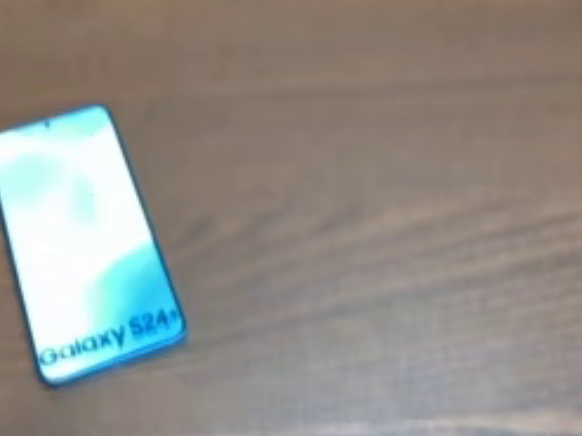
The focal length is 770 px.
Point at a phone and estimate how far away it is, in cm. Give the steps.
Location: (95, 286)
Edge pixels: (13, 263), (150, 222)
Apparent size = √((150 − 13)² + (263 − 222)²) = 143 px
True size ≈ 7.5 cm
Distance from the camera = focal length × true size / apparent size = 770 × 7.5 / 143 = 40.4 cm
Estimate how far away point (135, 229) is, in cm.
41.2
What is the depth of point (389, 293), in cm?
40.2
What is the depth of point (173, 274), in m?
0.41
